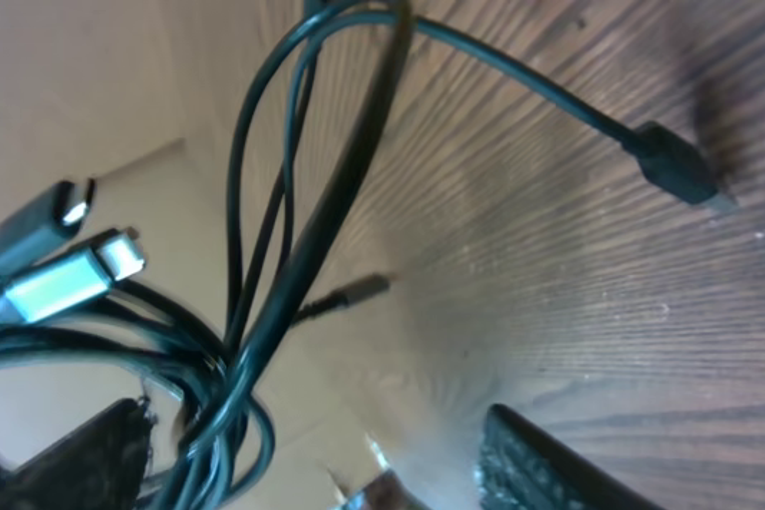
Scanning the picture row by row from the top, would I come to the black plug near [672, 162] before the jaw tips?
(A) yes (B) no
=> (A) yes
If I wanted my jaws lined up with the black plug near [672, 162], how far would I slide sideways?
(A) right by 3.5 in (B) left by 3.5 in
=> (A) right by 3.5 in
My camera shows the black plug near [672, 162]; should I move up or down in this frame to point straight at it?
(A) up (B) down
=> (A) up
